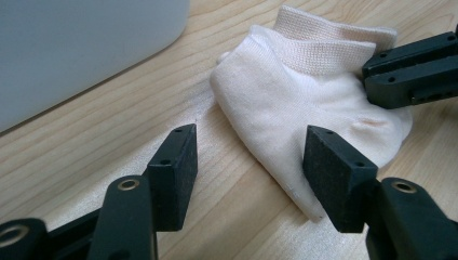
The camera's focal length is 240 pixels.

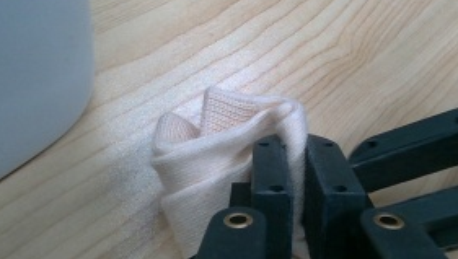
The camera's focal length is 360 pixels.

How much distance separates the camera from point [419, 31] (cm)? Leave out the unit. 20.7
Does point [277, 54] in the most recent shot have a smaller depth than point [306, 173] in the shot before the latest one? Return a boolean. false
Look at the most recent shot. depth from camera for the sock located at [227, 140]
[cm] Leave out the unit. 8.9
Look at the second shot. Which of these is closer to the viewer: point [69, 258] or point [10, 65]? point [10, 65]
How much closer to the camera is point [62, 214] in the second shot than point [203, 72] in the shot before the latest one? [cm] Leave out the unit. 2.4
